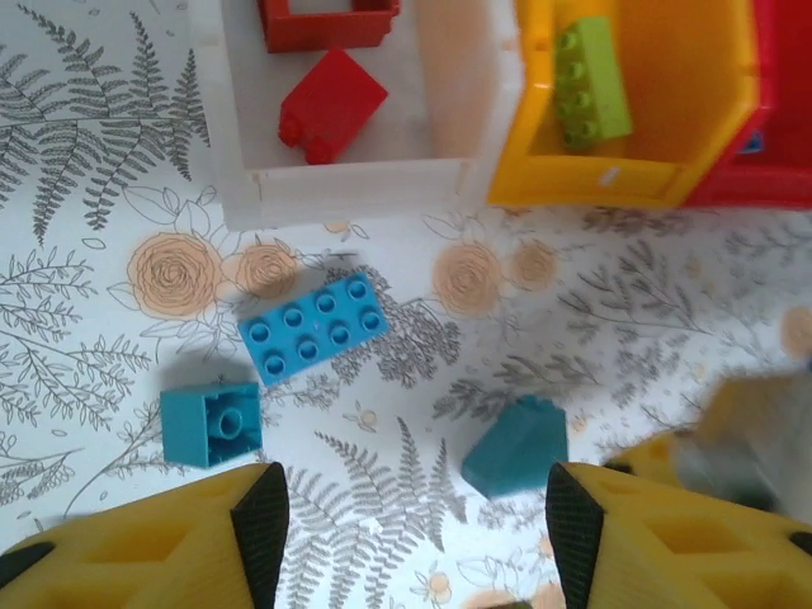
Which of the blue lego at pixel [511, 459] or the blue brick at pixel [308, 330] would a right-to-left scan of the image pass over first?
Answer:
the blue lego
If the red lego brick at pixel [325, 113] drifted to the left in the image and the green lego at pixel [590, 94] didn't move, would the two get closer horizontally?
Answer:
no
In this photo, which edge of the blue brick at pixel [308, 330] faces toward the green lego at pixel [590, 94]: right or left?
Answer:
right
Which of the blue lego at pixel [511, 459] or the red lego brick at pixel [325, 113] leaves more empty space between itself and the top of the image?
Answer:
the blue lego
